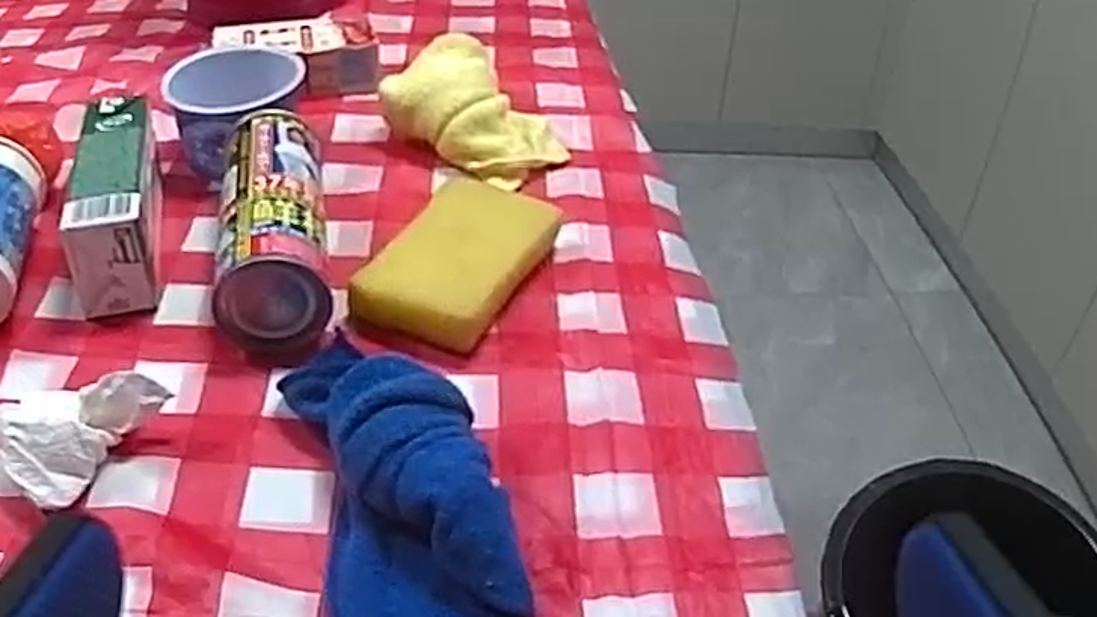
Input: After spinning the image a full circle, would the tissue lie right or left of centre?
Output: Left
Input: Moving the tissue the least distance sideways to touch a side border, which border, right or left, would it touch?
Output: Left
